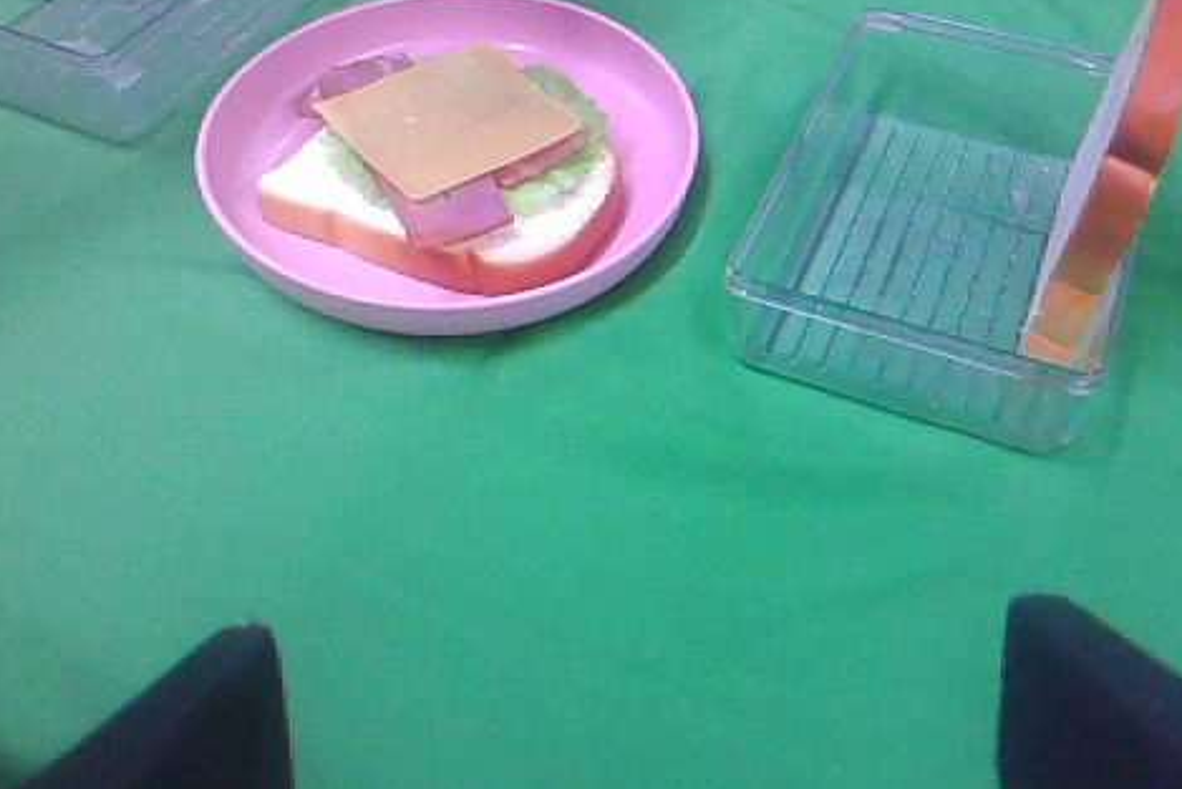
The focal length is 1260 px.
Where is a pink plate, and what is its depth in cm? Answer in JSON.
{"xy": [253, 127], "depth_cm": 54.0}
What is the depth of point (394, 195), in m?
0.489
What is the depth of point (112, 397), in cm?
46.4
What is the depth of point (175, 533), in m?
0.426
